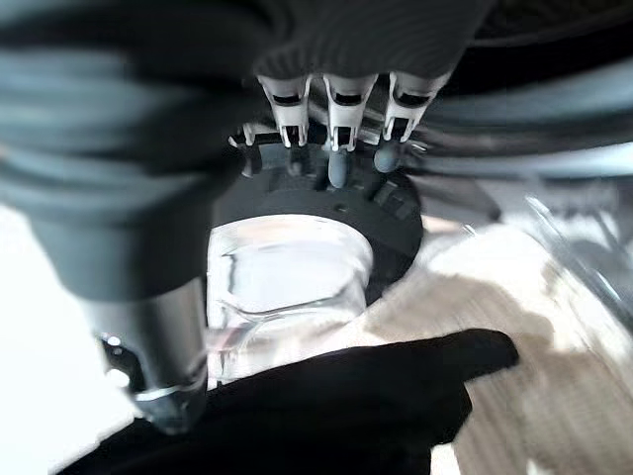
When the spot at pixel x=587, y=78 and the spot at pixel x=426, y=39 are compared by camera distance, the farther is the spot at pixel x=587, y=78.
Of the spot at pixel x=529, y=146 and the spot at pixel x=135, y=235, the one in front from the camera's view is the spot at pixel x=135, y=235.
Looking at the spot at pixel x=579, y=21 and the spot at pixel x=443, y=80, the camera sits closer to the spot at pixel x=443, y=80.
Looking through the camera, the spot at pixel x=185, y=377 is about 89 millimetres away.
